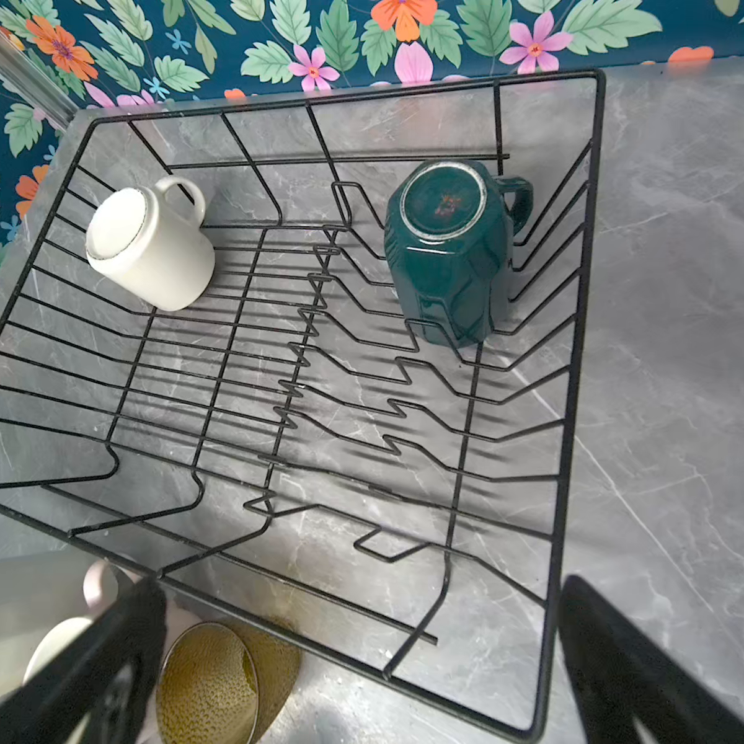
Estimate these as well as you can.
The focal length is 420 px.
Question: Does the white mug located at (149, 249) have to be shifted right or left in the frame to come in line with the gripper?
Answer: right

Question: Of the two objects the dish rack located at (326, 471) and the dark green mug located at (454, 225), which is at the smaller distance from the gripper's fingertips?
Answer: the dark green mug

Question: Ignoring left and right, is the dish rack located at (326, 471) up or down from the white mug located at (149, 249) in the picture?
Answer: down

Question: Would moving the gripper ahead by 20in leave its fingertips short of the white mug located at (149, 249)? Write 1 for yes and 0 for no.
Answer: 0

